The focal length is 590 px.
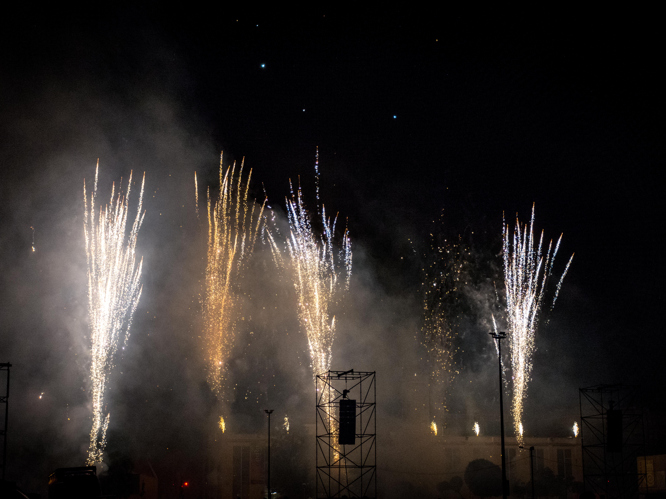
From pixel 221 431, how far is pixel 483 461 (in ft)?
66.6

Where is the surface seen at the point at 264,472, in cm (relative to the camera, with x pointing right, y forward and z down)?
(-535, 4536, 1738)

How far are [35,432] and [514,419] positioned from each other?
117ft

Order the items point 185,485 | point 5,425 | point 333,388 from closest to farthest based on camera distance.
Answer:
point 5,425 < point 333,388 < point 185,485

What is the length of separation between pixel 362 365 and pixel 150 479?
58.9ft

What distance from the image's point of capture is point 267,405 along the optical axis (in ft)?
156

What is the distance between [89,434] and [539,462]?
3342 cm

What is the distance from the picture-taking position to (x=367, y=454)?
1203 inches

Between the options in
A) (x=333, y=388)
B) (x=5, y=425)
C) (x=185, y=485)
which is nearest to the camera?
(x=5, y=425)

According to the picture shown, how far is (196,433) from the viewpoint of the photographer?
151ft

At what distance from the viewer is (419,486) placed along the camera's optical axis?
4379 cm

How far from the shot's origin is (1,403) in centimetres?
3527

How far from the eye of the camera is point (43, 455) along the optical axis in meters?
37.3

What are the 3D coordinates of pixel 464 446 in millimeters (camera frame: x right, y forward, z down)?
(10443, 46736, 15652)

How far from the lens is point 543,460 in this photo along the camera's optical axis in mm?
45759

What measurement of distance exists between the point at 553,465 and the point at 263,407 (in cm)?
2312

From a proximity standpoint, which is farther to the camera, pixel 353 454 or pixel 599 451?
pixel 599 451

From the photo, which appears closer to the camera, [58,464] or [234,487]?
[58,464]

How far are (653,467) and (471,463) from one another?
12.4 m

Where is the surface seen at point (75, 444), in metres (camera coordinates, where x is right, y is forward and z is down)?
(-17.19, 38.68, 13.07)

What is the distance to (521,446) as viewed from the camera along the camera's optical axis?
4540cm

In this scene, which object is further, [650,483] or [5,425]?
[650,483]

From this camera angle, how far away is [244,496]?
147ft
